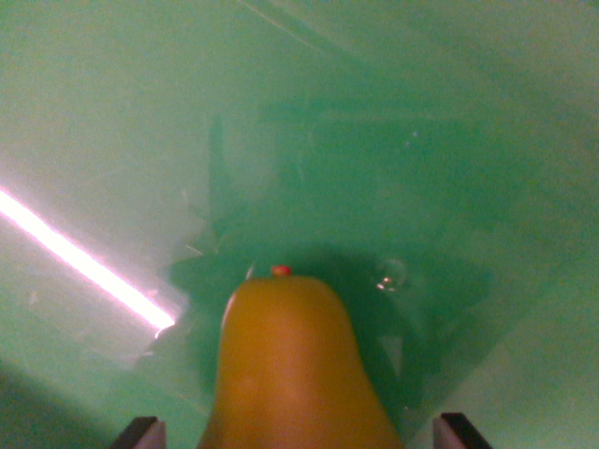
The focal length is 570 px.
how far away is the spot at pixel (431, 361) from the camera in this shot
The z-distance from the camera to the spot at pixel (431, 361) is 17 cm.
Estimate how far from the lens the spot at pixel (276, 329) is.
From the viewpoint of this photo, the spot at pixel (276, 329) is 14 cm away.
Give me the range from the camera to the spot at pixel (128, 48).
From the viewpoint of this photo, the spot at pixel (128, 48) is 15 cm away.
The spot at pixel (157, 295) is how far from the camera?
The image puts the spot at pixel (157, 295) at a depth of 16 cm.
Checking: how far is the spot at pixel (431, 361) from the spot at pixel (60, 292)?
The distance separating the spot at pixel (431, 361) and the spot at pixel (60, 292) is roughly 11 cm.
